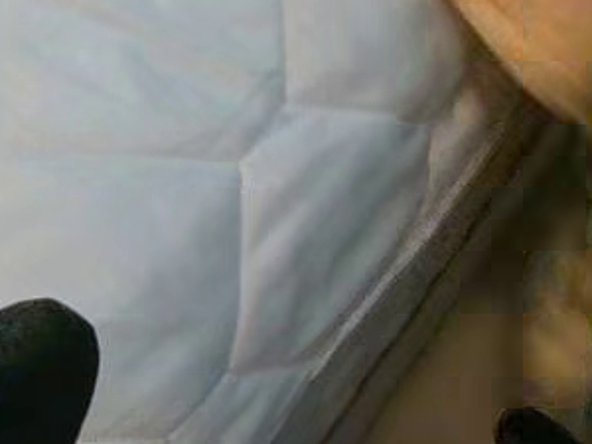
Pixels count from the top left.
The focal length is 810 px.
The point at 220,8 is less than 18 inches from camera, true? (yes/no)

Yes.

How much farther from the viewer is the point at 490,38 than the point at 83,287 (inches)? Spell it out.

Two inches.

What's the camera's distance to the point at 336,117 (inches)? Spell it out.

Thirteen inches.

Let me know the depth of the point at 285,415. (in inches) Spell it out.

Fourteen inches.

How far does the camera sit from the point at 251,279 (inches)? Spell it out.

Thirteen inches.

